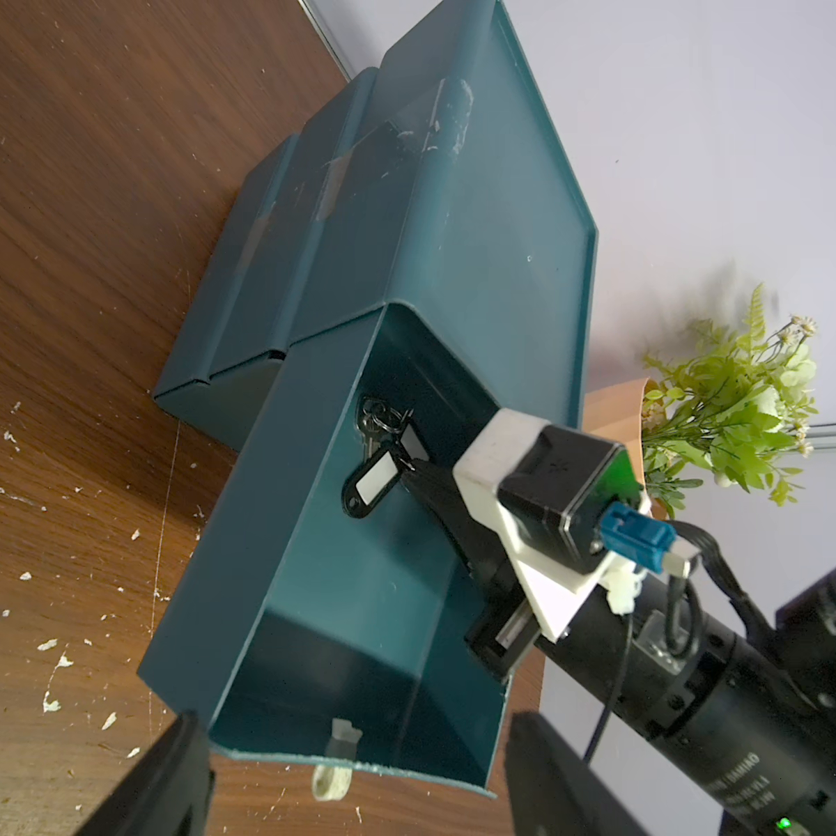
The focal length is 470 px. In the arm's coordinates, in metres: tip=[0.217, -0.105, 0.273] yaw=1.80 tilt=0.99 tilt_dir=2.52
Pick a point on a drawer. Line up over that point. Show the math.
Drawer: pixel (265, 506)
Spot straight below the gripper: (10, 589)
Gap right in the picture ~ 0.032 m
Gap up in the picture ~ 0.041 m
Picture right, in the arm's axes = (cos(yaw), sin(yaw)) = (cos(1.80), sin(1.80)) = (-0.227, 0.974)
Picture up, in the arm's axes = (-sin(yaw), cos(yaw)) = (-0.974, -0.227)
Move = gap right * picture right + gap up * picture up = 0.032 * (-0.227, 0.974) + 0.041 * (-0.974, -0.227) = (-0.047, 0.022) m
Target = tip + move = (0.217, -0.105) + (-0.047, 0.022) = (0.170, -0.083) m
Distance to move = sqrt((-0.047)**2 + 0.022**2) = 0.052 m
Already lined up (within 0.02 m)? 0.052 >= 0.02, so no
